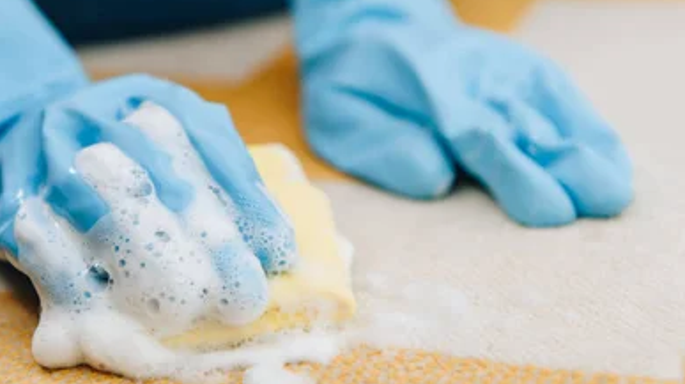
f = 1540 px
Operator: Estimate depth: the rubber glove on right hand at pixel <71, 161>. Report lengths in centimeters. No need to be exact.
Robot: 63
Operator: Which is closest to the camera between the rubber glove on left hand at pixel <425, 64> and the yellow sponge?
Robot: yellow sponge
